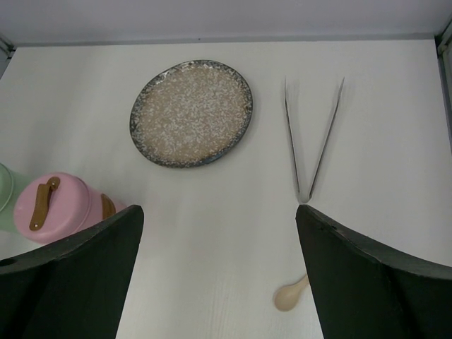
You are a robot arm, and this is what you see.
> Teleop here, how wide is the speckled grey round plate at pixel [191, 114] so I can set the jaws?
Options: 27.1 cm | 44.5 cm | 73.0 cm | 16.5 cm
27.1 cm
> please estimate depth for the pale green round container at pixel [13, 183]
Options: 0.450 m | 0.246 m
0.450 m
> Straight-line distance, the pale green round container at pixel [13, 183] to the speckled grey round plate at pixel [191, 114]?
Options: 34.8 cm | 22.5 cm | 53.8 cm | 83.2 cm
34.8 cm
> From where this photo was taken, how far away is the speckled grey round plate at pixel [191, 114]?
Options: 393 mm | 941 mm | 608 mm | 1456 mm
608 mm
